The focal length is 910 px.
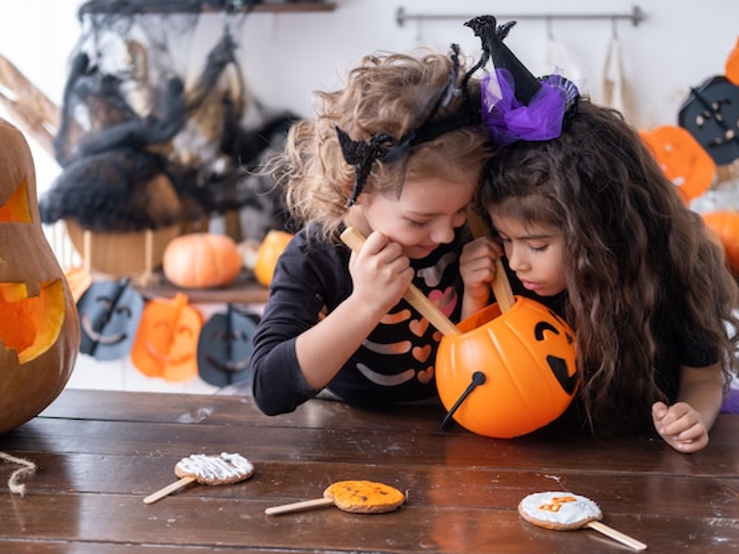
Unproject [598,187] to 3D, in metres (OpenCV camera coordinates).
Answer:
(0.30, -0.11, 1.18)

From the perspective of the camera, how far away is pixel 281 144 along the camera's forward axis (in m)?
2.75

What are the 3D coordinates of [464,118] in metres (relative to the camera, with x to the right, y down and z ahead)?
(0.12, -0.20, 1.17)

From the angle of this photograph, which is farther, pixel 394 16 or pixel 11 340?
pixel 394 16

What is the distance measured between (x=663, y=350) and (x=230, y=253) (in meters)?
1.62

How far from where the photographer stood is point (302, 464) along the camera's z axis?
109 cm

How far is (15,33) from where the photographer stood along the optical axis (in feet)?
9.60

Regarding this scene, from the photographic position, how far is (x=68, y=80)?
2728mm

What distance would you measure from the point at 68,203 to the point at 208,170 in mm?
425

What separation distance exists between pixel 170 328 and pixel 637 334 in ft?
5.59

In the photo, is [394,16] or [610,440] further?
[394,16]

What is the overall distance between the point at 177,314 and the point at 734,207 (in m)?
1.72

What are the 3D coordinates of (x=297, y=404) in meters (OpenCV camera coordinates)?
(-0.10, 0.17, 1.25)

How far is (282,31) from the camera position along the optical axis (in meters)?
2.90

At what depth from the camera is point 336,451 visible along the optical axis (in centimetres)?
115

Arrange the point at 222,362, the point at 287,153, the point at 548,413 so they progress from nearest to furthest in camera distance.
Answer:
1. the point at 548,413
2. the point at 287,153
3. the point at 222,362

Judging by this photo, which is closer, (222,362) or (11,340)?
(11,340)

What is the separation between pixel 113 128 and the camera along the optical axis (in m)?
2.72

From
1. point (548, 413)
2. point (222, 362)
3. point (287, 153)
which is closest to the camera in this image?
point (548, 413)

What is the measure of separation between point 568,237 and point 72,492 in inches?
26.4

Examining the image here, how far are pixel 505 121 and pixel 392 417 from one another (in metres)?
0.44

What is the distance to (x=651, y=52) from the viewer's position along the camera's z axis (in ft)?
9.36

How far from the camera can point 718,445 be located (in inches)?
46.7
